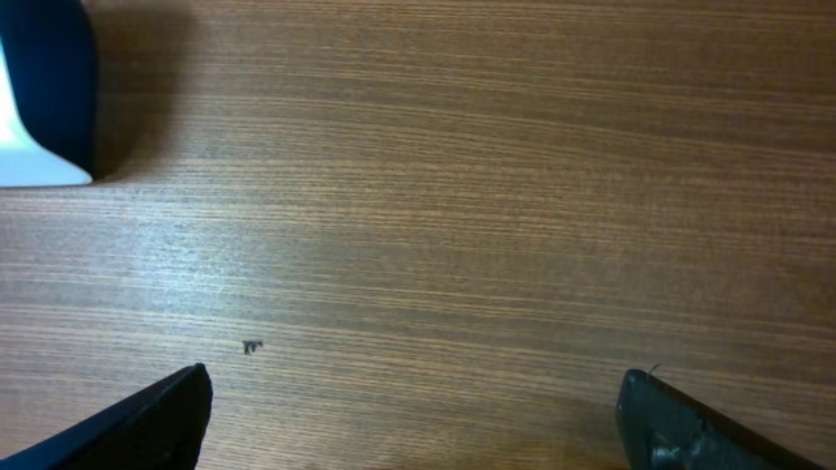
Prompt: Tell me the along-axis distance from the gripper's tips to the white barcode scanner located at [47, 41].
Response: 6.6 in

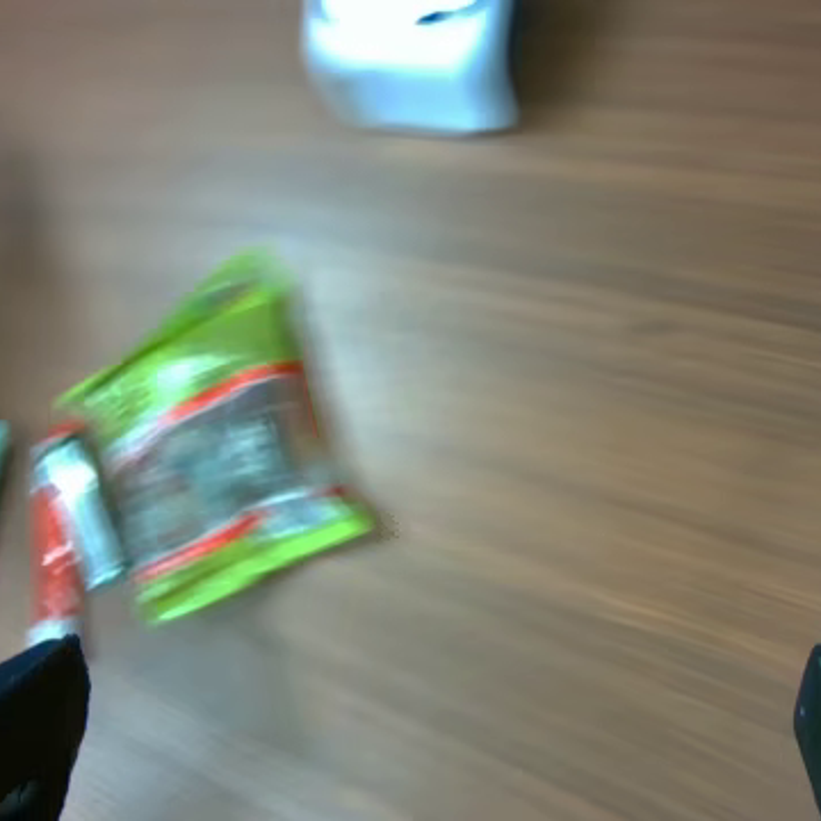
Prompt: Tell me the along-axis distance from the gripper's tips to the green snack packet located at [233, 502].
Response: 10.1 in

